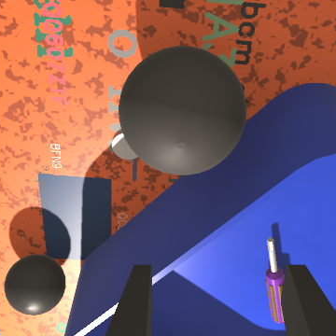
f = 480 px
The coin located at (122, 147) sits 11.9 inches from the camera.
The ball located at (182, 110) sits 8.6 inches from the camera.
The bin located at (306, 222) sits 13.1 inches from the camera.
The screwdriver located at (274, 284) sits 13.7 inches from the camera.
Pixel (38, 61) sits 10.8 inches from the camera.
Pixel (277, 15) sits 10.0 inches from the camera.
